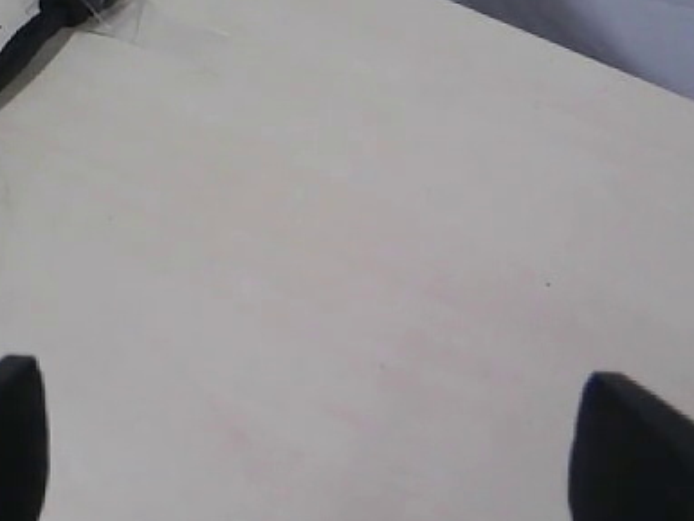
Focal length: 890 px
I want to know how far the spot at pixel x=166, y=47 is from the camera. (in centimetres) Looks like 44.4 cm.
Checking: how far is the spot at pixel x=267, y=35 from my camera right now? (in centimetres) Looks like 46.1 cm.
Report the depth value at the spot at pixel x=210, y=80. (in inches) 17.3 in from the camera.
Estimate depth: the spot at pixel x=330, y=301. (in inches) Looks like 15.4 in.
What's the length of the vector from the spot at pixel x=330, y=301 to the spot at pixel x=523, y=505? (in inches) 4.4 in
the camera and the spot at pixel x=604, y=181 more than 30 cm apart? yes
